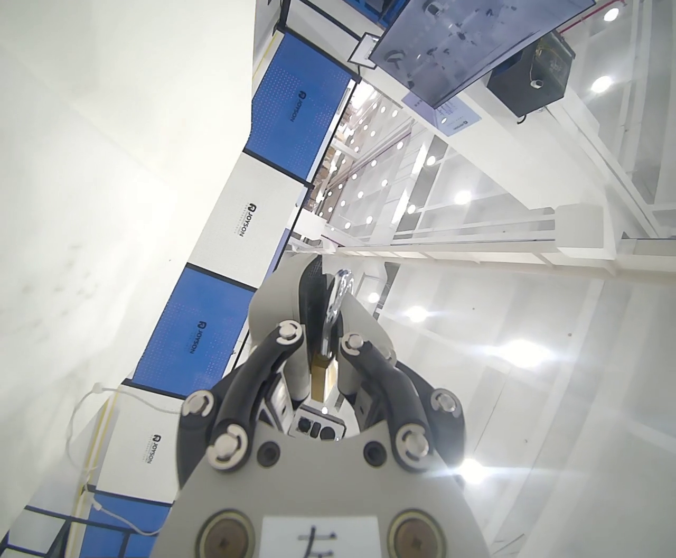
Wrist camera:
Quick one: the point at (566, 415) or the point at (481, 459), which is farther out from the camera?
the point at (481, 459)
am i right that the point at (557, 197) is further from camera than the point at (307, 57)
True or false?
true
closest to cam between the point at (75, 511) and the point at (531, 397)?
the point at (75, 511)
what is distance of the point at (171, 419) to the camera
approximately 9.7 ft
